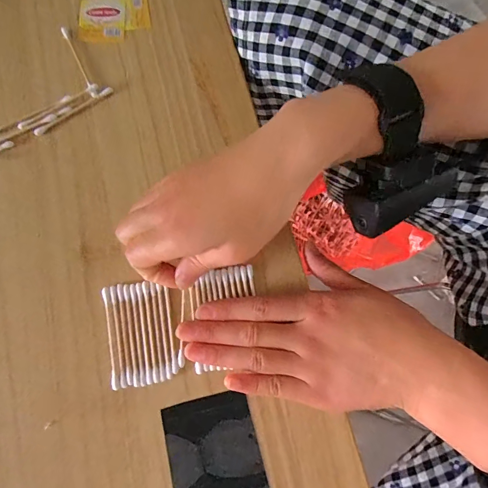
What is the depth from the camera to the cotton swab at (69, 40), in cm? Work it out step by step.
Opposite edges: (62, 27), (92, 88)
Real size across the view ≈ 5.6 cm
Size in pixels = √((92 - 62)² + (88 - 27)²) = 68 px
Focal length ≈ 370 px
Distance = focal length × real size / size in pixels = 370 × 5.6 / 68 = 30.5 cm
